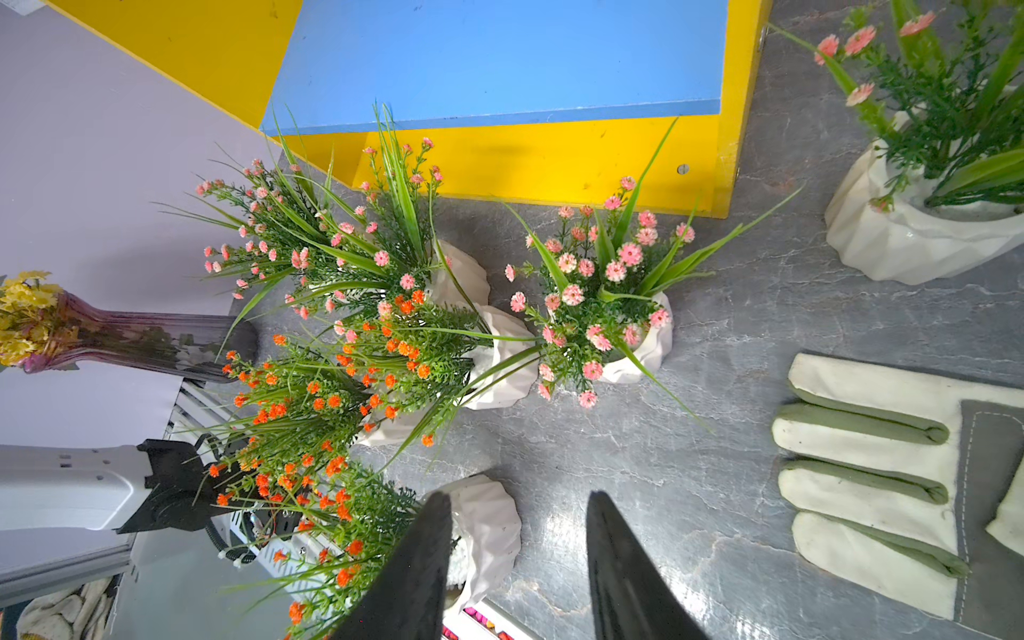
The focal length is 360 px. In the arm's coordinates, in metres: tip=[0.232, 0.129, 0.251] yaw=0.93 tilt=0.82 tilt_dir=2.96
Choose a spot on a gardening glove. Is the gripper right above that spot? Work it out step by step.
Gardening glove: at (908, 443)
Going straight down, the gripper lands at: (638, 443)
Offset right in the picture ≈ 0.165 m
Offset up in the picture ≈ 0.007 m
Picture right, in the arm's axes = (cos(yaw), sin(yaw)) = (cos(0.93), sin(0.93)) = (0.598, 0.802)
Picture up, in the arm's axes = (-sin(yaw), cos(yaw)) = (-0.802, 0.598)
Move = offset right * picture right + offset up * picture up = 0.165 * (0.598, 0.802) + 0.007 * (-0.802, 0.598) = (0.093, 0.137) m
New position = tip + move = (0.232, 0.129) + (0.093, 0.137) = (0.325, 0.266) m
Distance to move = sqrt(0.093^2 + 0.137^2) = 0.166 m
Lined up (within 0.02 m)? 0.166 >= 0.02, so no
